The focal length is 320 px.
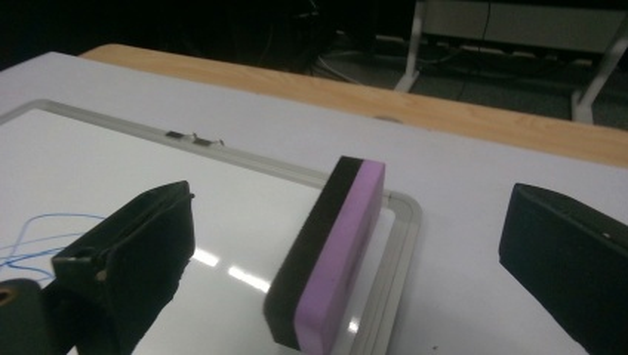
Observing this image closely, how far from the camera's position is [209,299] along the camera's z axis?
0.190 meters

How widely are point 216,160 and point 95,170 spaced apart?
4.23 inches

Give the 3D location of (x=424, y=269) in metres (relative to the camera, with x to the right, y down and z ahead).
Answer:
(0.071, 0.060, 0.206)

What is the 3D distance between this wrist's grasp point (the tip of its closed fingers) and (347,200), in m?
0.066

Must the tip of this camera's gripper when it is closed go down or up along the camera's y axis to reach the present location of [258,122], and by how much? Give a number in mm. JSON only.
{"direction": "up", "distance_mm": 64}

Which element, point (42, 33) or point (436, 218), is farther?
point (42, 33)

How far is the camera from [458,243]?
21.9 cm

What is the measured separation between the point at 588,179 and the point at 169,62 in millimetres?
546

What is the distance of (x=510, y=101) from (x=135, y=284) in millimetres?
1784

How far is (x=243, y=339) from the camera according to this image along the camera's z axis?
0.568 ft

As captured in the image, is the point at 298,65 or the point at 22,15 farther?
the point at 298,65

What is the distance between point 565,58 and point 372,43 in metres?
0.906

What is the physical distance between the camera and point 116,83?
16.61 inches

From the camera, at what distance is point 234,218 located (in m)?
0.234

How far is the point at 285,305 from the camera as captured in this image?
139 millimetres

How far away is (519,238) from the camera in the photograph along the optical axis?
8.6cm

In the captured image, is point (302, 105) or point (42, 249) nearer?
point (42, 249)

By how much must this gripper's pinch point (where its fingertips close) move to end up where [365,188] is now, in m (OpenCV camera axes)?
(0.020, 0.000, 0.070)

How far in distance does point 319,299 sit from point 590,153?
0.323m

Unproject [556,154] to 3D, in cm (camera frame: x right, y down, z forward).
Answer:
(23.4, -2.2, 30.8)

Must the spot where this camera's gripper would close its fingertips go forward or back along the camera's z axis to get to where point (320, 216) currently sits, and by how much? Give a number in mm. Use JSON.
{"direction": "forward", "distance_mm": 57}

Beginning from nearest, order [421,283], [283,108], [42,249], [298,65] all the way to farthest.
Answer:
1. [421,283]
2. [42,249]
3. [283,108]
4. [298,65]

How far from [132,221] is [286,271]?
9.2 centimetres

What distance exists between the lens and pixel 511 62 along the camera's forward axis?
177.9 centimetres

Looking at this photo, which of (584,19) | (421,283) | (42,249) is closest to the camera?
(421,283)

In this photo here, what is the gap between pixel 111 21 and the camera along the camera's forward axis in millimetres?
951

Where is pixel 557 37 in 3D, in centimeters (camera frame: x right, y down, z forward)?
(99.1, -56.7, 129.7)
